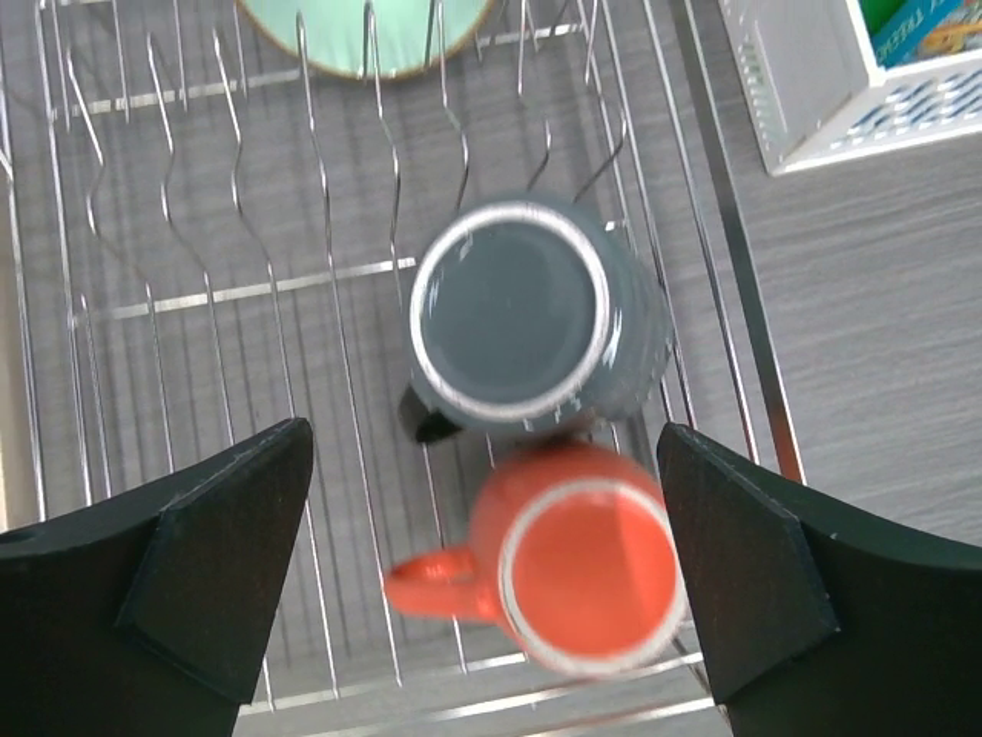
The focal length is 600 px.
In this wrist-camera shot, is the dish rack at (226,208) to the right or the left of the dark grey mug at (540,333)? left
Which horizontal direction in the frame leads the orange handled mug at (568,564) to the dish rack at (226,208)? left
To be placed on the orange handled mug at (568,564), does the dark grey mug at (540,333) have to go down or up in the frame? down
If you start at the dark grey mug at (540,333) and move toward the dish rack at (226,208) in the picture, do you go down or up? up
